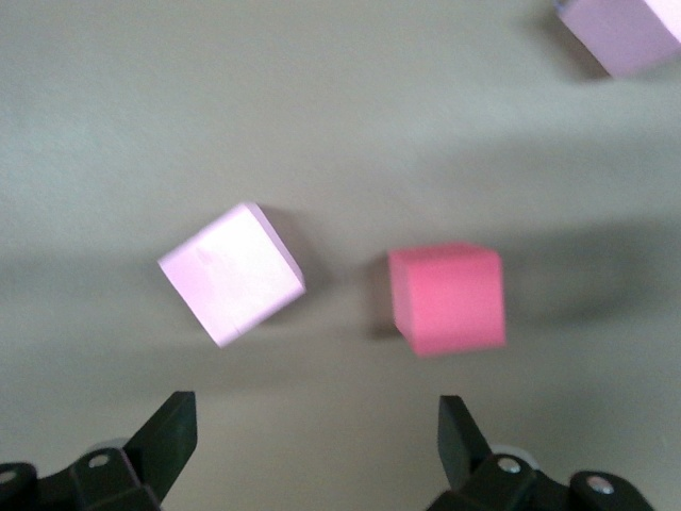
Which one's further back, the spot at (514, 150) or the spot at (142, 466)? the spot at (514, 150)
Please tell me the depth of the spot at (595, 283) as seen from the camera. approximately 32.5cm
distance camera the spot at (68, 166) approximately 27.9cm
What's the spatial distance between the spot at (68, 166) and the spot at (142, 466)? approximately 24.5cm
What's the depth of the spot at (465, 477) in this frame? approximately 11.5cm
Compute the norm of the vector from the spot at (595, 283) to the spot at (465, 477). approximately 27.1cm
